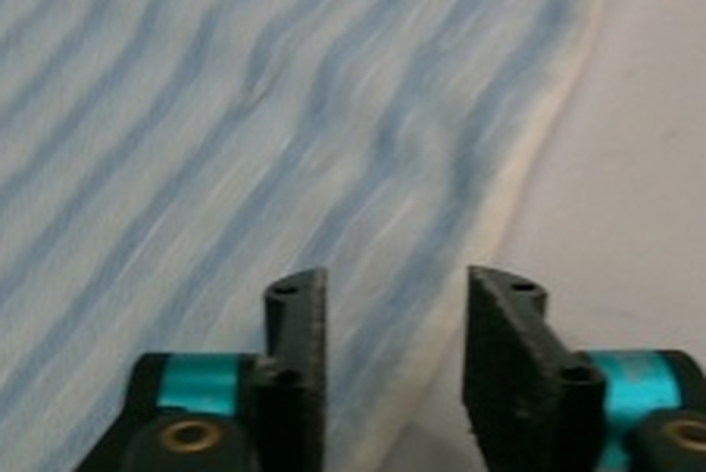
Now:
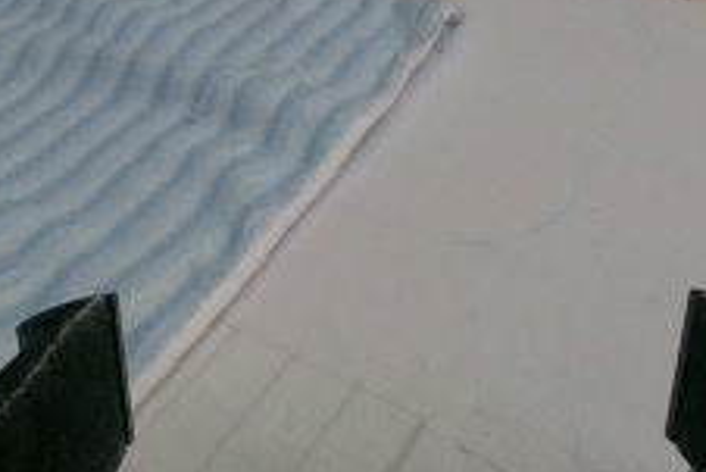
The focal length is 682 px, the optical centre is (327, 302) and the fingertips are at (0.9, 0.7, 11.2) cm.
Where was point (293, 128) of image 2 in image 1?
[427, 126]
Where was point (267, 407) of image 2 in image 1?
out of view
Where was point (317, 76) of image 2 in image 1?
out of view
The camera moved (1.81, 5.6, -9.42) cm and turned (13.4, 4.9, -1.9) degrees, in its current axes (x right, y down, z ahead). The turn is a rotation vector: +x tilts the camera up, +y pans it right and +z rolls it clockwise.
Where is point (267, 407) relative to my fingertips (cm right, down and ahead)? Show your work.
In image 1: out of view, so can't triangulate
Depth ~ 17.1 cm
Right of the camera = (x - centre x) * depth / focal length = (267 - 327) * 17.1 / 682 = -1.5 cm
Down from the camera = (y - centre y) * depth / focal length = (407 - 302) * 17.1 / 682 = 2.6 cm
Offset = (right, down, depth) - fingertips = (-1.5, 2.6, 17.1) - (0.9, 0.7, 11.2) = (-2.4, 1.9, 5.9) cm
Between the fingers? no
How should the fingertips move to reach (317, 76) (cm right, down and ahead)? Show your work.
In image 1: out of view, so can't triangulate
Depth ~ 27.8 cm
Right of the camera = (x - centre x) * depth / focal length = (317 - 327) * 27.8 / 682 = -0.4 cm
Down from the camera = (y - centre y) * depth / focal length = (76 - 302) * 27.8 / 682 = -9.2 cm
Offset = (right, down, depth) - fingertips = (-0.4, -9.2, 27.8) - (0.9, 0.7, 11.2) = (-1.3, -9.9, 16.6) cm
Between the fingers? no
